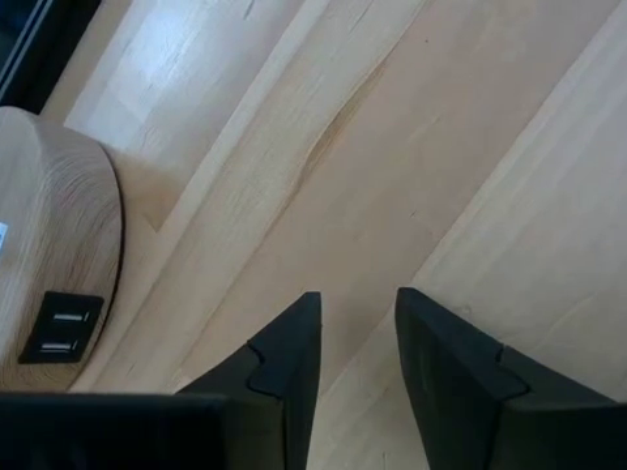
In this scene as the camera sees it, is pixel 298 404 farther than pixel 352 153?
No

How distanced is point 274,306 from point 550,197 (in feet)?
0.25

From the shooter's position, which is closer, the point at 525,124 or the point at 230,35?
the point at 525,124

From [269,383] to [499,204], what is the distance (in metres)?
0.07

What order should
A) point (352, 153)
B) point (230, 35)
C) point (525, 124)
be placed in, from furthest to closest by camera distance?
point (230, 35) > point (352, 153) > point (525, 124)

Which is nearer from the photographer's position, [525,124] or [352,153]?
[525,124]

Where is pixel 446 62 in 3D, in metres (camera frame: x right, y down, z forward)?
(0.035, -0.045, 0.111)

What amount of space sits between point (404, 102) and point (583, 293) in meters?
0.06

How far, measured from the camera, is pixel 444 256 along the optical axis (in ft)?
0.34

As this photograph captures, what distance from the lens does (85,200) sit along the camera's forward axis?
16.3 centimetres

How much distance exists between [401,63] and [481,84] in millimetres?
24

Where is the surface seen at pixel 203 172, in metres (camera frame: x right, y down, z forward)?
(-0.040, -0.022, 0.152)

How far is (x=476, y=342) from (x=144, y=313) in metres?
0.12

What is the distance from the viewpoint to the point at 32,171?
0.16 m

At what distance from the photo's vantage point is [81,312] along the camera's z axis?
0.536 feet

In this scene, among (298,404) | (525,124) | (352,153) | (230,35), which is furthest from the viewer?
(230,35)

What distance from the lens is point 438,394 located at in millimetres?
77

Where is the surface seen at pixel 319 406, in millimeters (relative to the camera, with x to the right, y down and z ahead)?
(2, 46, 113)

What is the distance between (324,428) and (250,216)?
0.07 metres

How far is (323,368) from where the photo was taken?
11.4cm

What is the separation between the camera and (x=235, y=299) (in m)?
0.13

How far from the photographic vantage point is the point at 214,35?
0.16 m

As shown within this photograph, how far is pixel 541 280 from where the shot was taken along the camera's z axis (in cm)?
9.2
